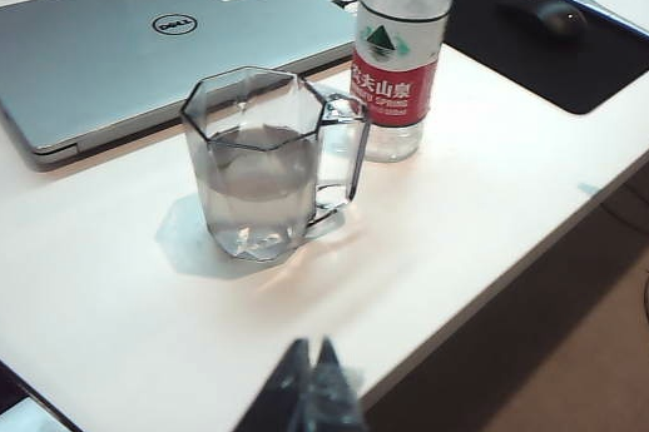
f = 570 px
Q: In the approach direction, what's the distance between the fingertips and the mug? I need it in mm.
A: Around 191 millimetres to go.
Q: Please say distance from gripper finger tip until the bottle. I need it in mm.
A: It's 301 millimetres.
Q: Determine the left-right offset of the mug from the fingertips. I need it in mm.
A: Roughly 47 millimetres left.
